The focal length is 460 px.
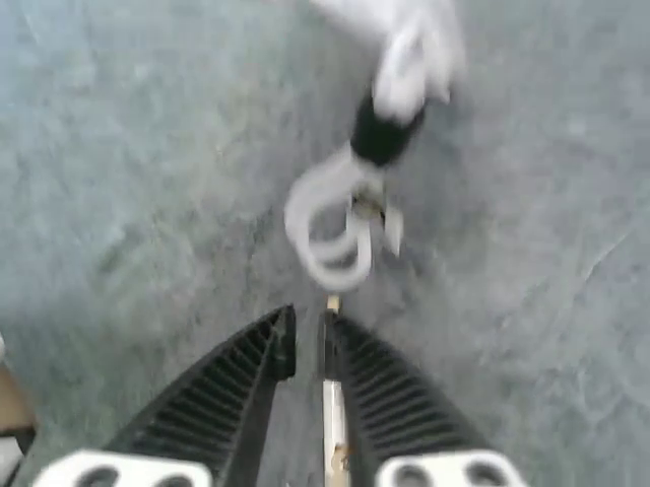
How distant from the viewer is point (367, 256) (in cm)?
23.5

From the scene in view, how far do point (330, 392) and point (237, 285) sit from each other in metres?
0.068

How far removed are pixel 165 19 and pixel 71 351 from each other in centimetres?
19.4

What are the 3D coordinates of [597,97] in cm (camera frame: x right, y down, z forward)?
(16.5, -9.2, 28.9)

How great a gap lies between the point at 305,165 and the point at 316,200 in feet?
0.074

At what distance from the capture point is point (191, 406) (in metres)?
0.092

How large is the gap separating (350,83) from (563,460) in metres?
0.225

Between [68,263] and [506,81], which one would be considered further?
[506,81]

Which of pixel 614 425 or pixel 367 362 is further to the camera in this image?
pixel 614 425

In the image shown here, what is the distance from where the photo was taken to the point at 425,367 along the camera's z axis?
0.220 meters

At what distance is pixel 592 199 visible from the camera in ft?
0.850

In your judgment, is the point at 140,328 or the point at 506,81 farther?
the point at 506,81

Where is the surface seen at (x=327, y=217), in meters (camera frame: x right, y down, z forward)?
(-0.004, -0.014, 0.240)

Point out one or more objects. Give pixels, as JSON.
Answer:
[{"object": "black slider", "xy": [383, 137]}]

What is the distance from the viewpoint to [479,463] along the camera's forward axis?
0.248ft

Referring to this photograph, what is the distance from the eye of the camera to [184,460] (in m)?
0.078

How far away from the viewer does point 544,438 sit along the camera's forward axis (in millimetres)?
215

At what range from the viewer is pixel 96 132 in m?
0.244
